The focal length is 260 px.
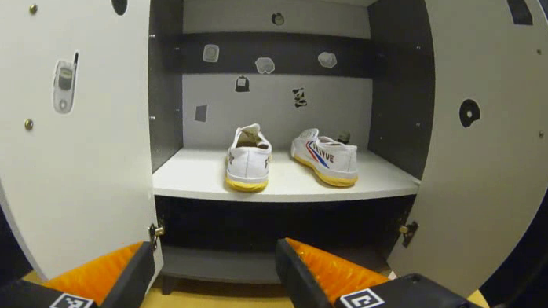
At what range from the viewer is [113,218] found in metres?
0.240

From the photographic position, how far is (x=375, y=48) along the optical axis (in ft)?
1.819

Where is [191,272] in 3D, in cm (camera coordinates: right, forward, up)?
(-13.5, 39.8, -25.2)

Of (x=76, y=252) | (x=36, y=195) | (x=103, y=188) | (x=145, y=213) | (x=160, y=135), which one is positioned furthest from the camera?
(x=160, y=135)

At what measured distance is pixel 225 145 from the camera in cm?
62.5

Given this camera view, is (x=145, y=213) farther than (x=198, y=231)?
No

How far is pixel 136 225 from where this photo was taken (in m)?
0.296

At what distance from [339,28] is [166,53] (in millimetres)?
437

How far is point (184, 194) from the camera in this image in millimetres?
354

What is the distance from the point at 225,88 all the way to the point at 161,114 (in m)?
0.207

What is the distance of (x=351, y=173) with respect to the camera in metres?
0.386

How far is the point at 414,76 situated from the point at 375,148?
0.241 m

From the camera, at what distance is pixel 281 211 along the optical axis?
65.6cm

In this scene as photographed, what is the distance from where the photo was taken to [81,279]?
0.075 meters

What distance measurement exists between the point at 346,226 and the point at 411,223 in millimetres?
214

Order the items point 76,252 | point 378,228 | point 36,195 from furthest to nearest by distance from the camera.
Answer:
point 378,228 > point 76,252 > point 36,195

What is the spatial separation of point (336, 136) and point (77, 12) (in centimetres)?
61.7

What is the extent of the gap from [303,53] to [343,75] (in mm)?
123

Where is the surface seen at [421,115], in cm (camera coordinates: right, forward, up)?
(27.6, 40.0, 6.7)

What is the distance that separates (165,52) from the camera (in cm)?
42.2

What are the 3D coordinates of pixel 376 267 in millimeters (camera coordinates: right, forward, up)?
(221, 428, -258)

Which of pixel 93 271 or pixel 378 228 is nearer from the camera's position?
pixel 93 271

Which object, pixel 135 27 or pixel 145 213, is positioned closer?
pixel 135 27
